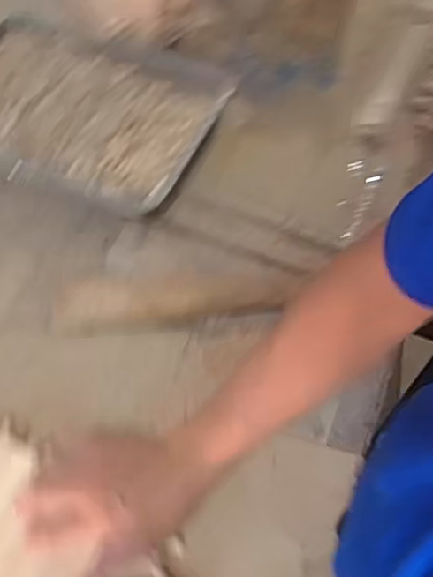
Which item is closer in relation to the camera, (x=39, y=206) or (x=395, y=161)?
(x=39, y=206)

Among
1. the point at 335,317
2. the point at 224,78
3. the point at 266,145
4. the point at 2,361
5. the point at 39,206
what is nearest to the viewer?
the point at 335,317

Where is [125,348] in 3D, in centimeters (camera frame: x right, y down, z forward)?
(-10.6, 7.0, 76.1)

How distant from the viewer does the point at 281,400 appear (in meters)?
0.517

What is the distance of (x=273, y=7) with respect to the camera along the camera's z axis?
1120 mm

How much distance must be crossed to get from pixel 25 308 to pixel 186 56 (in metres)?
0.498

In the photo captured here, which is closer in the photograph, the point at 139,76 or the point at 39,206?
the point at 39,206

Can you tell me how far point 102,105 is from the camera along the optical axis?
38.94 inches

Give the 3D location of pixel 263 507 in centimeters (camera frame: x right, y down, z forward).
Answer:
(4.7, 21.9, 64.0)

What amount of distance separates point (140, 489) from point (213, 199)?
463mm

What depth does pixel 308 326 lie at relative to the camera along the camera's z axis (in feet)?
1.659

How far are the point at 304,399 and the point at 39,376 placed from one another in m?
0.355

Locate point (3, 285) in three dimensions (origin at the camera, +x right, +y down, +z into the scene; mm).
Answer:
(-263, -4, 801)

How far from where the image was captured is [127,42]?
1.026 meters

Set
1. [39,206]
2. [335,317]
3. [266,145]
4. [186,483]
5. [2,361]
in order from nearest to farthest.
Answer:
1. [335,317]
2. [186,483]
3. [2,361]
4. [39,206]
5. [266,145]

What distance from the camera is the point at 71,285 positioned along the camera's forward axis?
802mm

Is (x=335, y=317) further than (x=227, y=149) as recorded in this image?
No

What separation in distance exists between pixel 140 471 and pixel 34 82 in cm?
66.0

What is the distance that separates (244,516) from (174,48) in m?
0.727

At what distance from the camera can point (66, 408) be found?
2.367 feet

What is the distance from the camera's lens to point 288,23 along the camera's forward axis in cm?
111.1

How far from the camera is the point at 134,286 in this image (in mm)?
807

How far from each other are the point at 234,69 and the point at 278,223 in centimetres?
31.1
